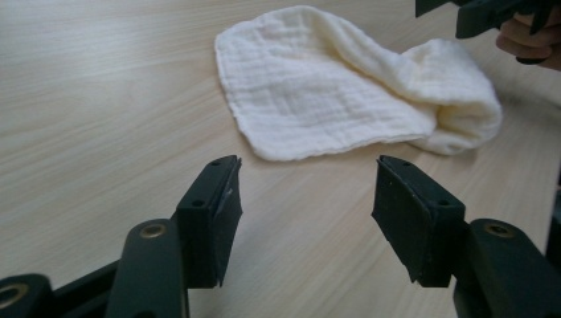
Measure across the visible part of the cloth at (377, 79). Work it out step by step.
Actual size ≈ 19.3 cm
Opposite edges: (223, 85), (484, 76)
Size in pixels = √((484 - 223)² + (85 - 76)²) = 261 px
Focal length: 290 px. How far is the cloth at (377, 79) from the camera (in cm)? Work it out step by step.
Distance = focal length × actual size / size in pixels = 290 × 19.3 / 261 = 21.4 cm
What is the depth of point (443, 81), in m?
0.202
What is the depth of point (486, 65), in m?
0.361
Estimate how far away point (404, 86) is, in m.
0.200
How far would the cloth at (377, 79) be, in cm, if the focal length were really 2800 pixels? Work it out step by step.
Distance = focal length × actual size / size in pixels = 2800 × 19.3 / 261 = 207.0 cm
